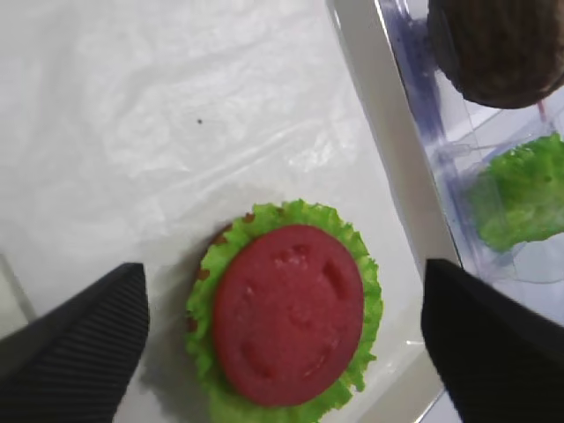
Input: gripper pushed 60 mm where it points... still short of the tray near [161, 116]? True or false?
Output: True.
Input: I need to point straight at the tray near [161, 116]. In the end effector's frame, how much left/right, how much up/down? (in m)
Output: 0.055 to the left, 0.030 up
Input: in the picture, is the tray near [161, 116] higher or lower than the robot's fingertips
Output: Higher.
